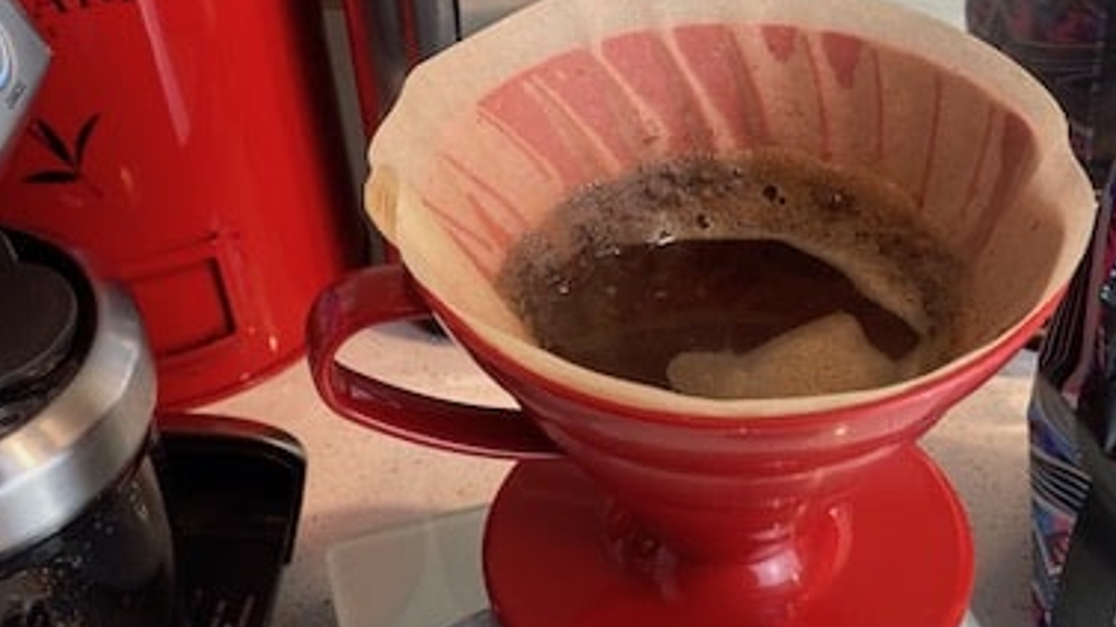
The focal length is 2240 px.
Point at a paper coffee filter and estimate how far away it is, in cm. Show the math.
Location: (714, 107)
Opposite edges: (383, 125), (1064, 137)
Size in pixels = sqrt((1064 - 383)^2 + (137 - 125)^2) = 681 px
True size: about 13.4 cm
Distance = focal length * true size / size in pixels = 2240 * 13.4 / 681 = 44.1 cm
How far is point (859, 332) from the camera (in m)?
0.436
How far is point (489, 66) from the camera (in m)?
0.433
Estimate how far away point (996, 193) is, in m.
0.424
